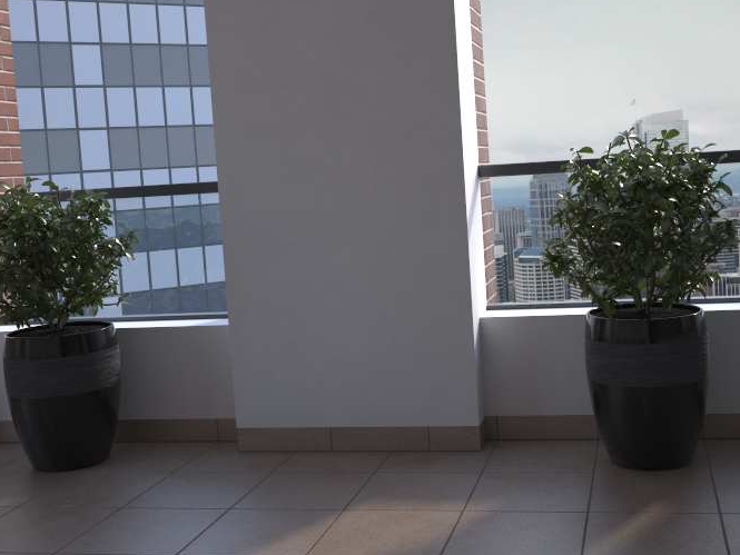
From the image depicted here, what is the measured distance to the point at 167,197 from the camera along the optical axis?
4432mm

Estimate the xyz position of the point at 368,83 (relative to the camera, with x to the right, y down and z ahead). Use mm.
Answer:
(-4, -743, 3771)

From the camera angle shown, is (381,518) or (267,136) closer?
(381,518)

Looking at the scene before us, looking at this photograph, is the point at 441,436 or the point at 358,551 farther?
the point at 441,436

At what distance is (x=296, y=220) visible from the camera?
392cm

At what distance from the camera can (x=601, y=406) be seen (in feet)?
11.3

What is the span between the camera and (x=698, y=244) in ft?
10.9

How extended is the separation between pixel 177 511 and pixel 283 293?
951mm

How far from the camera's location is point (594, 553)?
2.76 m

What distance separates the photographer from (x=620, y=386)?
336 cm

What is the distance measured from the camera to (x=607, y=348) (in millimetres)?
3379

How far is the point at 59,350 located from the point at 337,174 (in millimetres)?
1264

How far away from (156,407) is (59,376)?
21.4 inches

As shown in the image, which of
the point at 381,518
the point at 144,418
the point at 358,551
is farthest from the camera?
the point at 144,418

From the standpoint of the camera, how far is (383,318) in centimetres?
387

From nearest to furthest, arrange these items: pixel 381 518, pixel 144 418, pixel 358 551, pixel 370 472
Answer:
pixel 358 551, pixel 381 518, pixel 370 472, pixel 144 418

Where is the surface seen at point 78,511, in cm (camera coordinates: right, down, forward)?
(-100, 80, 353)

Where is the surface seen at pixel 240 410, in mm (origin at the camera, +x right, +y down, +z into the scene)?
(-519, 539, 4080)

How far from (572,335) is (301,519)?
1.29 m

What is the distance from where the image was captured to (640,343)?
331 centimetres

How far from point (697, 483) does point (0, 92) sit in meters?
3.59

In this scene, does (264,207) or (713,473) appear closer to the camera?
(713,473)

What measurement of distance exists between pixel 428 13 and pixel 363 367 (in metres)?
1.39
